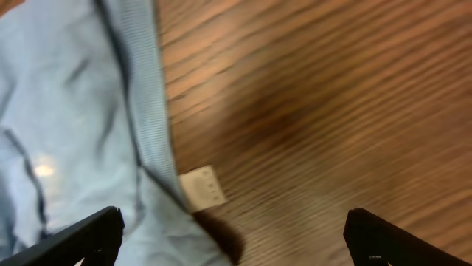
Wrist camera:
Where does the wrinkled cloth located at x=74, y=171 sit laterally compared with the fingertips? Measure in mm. Best guess: 92 mm to the left.
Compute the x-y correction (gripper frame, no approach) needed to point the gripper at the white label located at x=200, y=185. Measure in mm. Move 21 mm to the left and 21 mm down.
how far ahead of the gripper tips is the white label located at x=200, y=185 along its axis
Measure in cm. 5.1 cm.
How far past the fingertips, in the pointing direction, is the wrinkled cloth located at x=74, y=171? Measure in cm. 4.3 cm in the pointing direction.
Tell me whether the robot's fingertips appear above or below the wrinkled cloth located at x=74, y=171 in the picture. The robot's fingertips appear below the wrinkled cloth located at x=74, y=171 in the picture.
